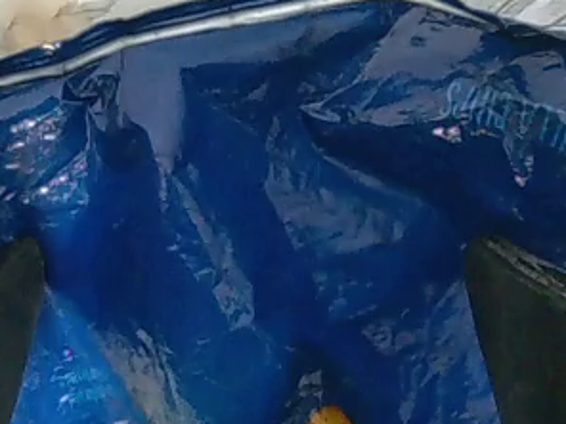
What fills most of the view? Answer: A crumpled, glossy blue plastic surface fills most of the view.
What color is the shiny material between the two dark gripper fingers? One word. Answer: Blue
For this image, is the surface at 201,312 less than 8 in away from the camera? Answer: Yes.
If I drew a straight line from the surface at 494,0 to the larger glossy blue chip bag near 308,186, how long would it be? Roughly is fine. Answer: Close to 2 in.
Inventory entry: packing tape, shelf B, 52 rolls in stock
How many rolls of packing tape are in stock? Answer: 52 rolls
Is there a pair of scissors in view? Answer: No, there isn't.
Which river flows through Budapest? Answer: The Danube flows through Budapest.
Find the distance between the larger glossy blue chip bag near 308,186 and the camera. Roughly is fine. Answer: 5 in or so.
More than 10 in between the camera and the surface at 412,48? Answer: No.
